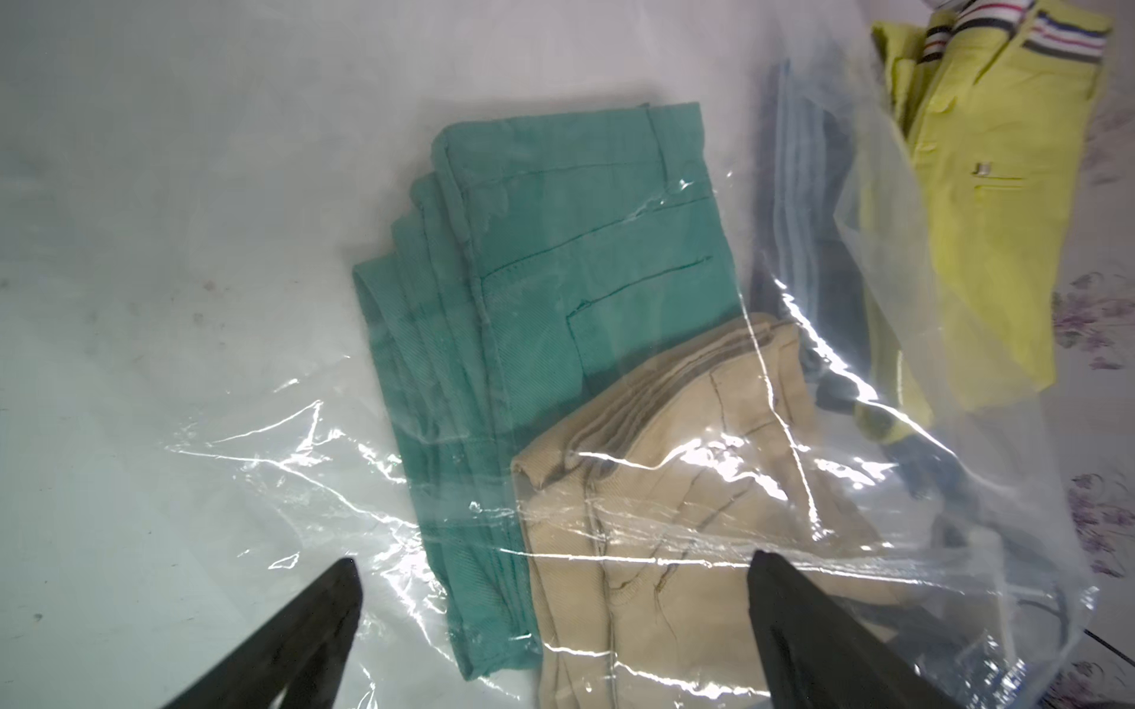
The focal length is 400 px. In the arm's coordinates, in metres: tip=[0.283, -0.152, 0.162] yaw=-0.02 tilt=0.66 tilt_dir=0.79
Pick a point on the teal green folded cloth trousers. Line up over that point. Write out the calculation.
Teal green folded cloth trousers: at (553, 276)
Where the gripper would land: (438, 443)
Error right in the picture ~ 0.054 m
Error up in the picture ~ 0.087 m
Picture right, in the arm's axes = (cos(yaw), sin(yaw)) = (cos(-0.02), sin(-0.02)) = (1.000, -0.020)
Picture up, in the arm's axes = (-sin(yaw), cos(yaw)) = (0.020, 1.000)
Move = error right * picture right + error up * picture up = 0.054 * (1.000, -0.020) + 0.087 * (0.020, 1.000) = (0.056, 0.086) m
Goal = tip + move = (0.283, -0.152) + (0.056, 0.086) = (0.339, -0.066) m
Distance to move = sqrt(0.056**2 + 0.086**2) = 0.103 m
Lined up to begin with (within 0.02 m)? 0.103 >= 0.02, so no
